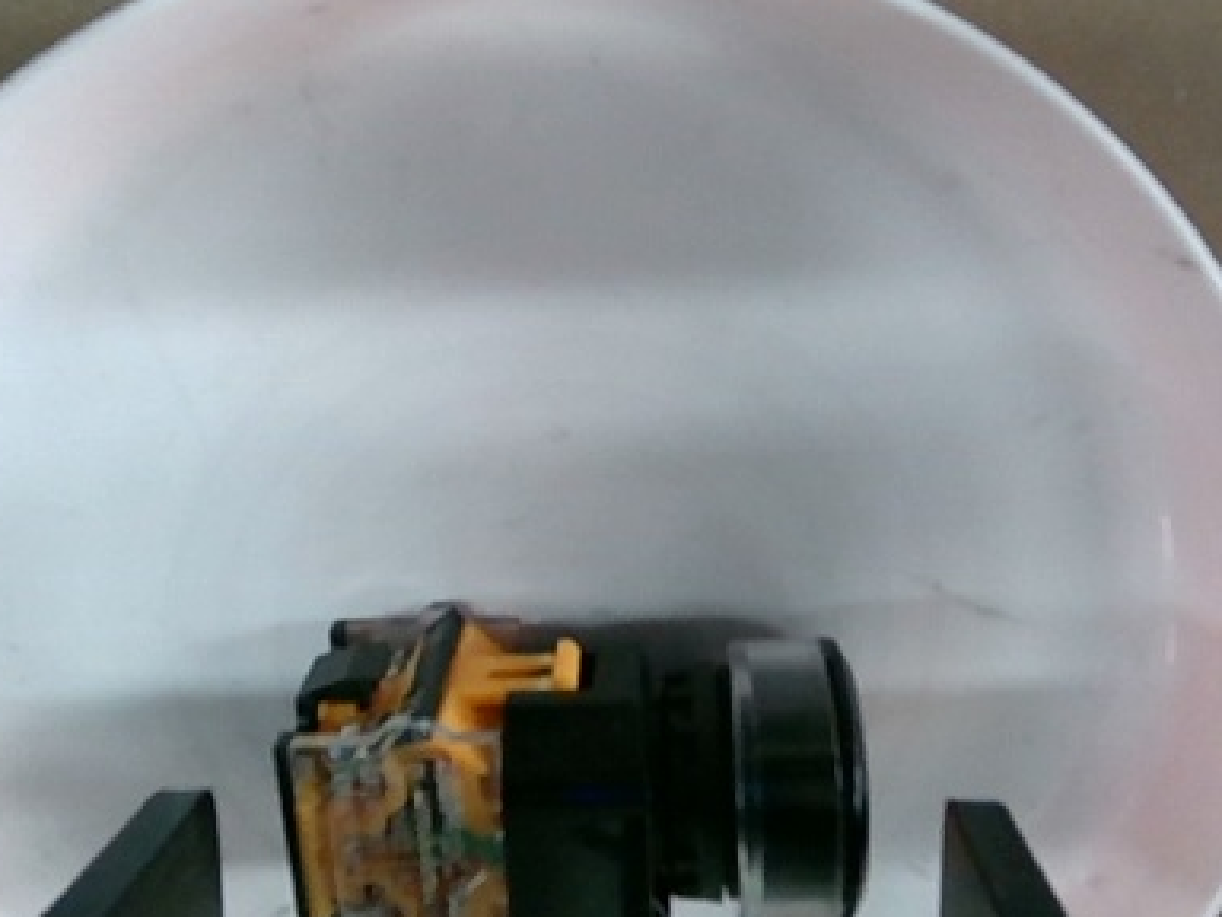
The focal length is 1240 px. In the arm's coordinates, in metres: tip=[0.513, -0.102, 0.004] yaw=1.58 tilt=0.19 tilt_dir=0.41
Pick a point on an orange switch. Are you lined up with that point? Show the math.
Orange switch: at (574, 810)
Spot straight below the gripper: (592, 830)
Offset right in the picture ≈ -0.002 m
Offset up in the picture ≈ 0.023 m
Picture right, in the arm's axes = (cos(yaw), sin(yaw)) = (cos(1.58), sin(1.58)) = (-0.009, 1.000)
Picture up, in the arm's axes = (-sin(yaw), cos(yaw)) = (-1.000, -0.009)
Move = offset right · picture right + offset up · picture up = -0.002 · (-0.009, 1.000) + 0.023 · (-1.000, -0.009) = (-0.023, -0.002) m
Target = tip + move = (0.513, -0.102) + (-0.023, -0.002) = (0.490, -0.104) m
Length of the move = √((-0.023)² + (-0.002)²) = 0.023 m
Lined up (within 0.02 m)? 0.023 ≥ 0.02, so no
